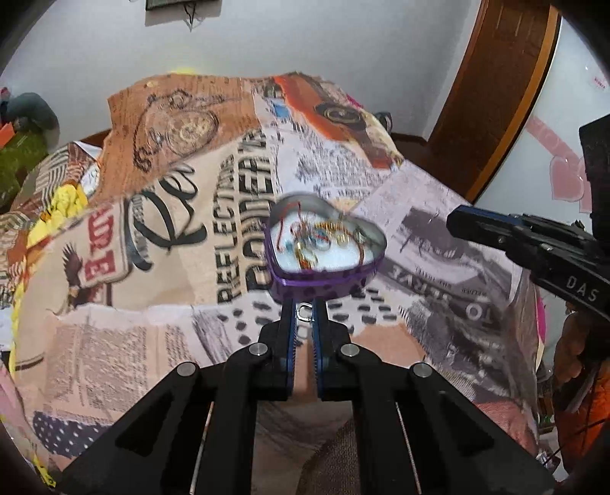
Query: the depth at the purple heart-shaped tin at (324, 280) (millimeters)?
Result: It's about 155 mm away.
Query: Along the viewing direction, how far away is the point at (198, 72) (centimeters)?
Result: Close to 95.6 cm.
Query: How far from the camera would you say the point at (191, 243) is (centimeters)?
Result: 20.3 cm.
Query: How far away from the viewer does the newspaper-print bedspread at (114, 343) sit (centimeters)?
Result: It's roughly 11.9 cm from the lens.
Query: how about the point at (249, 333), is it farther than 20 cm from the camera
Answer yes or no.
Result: no
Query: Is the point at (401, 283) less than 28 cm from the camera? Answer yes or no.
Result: yes
